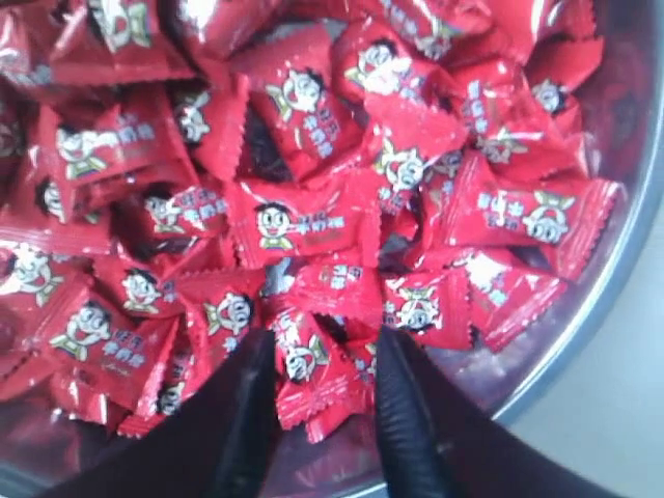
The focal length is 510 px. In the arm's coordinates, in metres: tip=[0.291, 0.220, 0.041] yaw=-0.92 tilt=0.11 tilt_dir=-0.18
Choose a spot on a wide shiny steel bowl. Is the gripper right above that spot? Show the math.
Wide shiny steel bowl: at (45, 450)
Going straight down, the gripper lands at: (316, 291)
Gap right in the picture: about -0.079 m
Gap up in the picture: about -0.043 m
Picture right, in the arm's axes = (cos(yaw), sin(yaw)) = (cos(-0.92), sin(-0.92)) = (0.606, -0.796)
Picture up, in the arm's axes = (-sin(yaw), cos(yaw)) = (0.796, 0.606)
Move = gap right * picture right + gap up * picture up = -0.079 * (0.606, -0.796) + (-0.043) * (0.796, 0.606) = (-0.082, 0.037) m
Target = tip + move = (0.291, 0.220) + (-0.082, 0.037) = (0.209, 0.257) m
Distance to move = sqrt((-0.082)^2 + 0.037^2) = 0.090 m
Lined up (within 0.02 m)? 0.090 >= 0.02, so no
